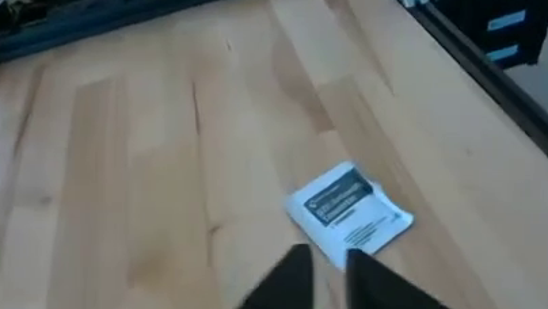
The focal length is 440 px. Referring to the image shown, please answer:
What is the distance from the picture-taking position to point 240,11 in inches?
16.09

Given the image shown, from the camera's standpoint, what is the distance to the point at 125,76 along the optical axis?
0.365 m

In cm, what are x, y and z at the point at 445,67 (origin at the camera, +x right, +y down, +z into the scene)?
(11.6, -5.9, 29.7)

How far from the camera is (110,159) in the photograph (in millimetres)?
296

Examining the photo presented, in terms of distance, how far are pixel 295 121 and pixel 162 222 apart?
0.105 metres

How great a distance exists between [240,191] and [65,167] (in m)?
0.130

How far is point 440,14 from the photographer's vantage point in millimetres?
345

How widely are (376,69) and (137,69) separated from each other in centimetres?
19.3

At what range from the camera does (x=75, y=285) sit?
228 millimetres

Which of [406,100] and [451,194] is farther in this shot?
[406,100]

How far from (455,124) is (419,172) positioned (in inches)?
1.76

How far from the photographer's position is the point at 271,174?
0.258 m

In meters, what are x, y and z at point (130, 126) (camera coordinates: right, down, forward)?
(-0.101, -0.019, 0.316)

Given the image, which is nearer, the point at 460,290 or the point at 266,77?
the point at 460,290

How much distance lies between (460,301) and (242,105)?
0.191 m

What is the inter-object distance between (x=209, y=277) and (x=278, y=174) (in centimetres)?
7.3

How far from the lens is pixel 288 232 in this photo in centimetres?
22.6

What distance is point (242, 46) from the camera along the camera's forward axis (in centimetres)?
36.5

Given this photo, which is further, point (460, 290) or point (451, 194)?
point (451, 194)

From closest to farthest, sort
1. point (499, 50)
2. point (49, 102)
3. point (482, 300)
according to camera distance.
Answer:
point (482, 300)
point (49, 102)
point (499, 50)

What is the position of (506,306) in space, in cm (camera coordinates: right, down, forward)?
(9.8, 6.4, 17.6)

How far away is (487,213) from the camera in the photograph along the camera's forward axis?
21.0 centimetres

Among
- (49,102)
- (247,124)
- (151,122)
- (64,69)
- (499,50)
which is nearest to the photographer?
(247,124)
